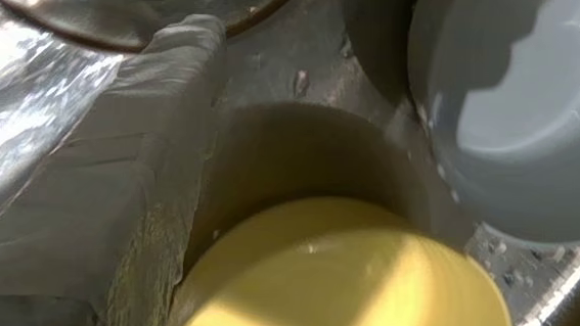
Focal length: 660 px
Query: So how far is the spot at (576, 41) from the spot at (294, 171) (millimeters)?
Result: 116 millimeters
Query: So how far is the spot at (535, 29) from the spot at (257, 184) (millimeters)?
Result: 115 millimeters
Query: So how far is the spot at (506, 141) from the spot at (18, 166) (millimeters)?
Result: 166 millimeters
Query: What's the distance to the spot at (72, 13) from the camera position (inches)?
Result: 7.9 inches
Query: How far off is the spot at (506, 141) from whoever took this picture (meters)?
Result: 0.242 meters
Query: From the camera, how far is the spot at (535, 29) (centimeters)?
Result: 22.8 centimeters
